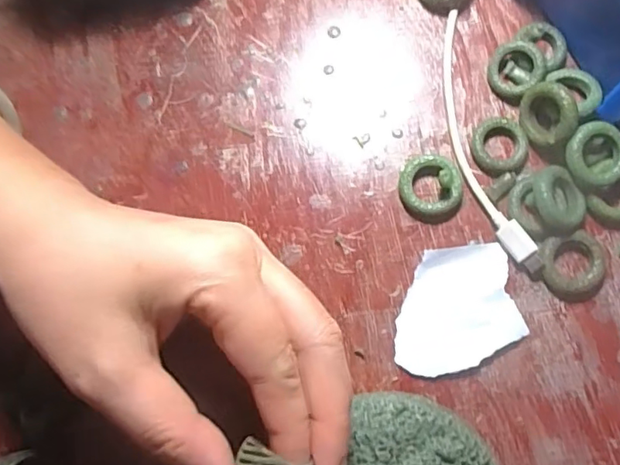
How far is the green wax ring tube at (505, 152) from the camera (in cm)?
27.1
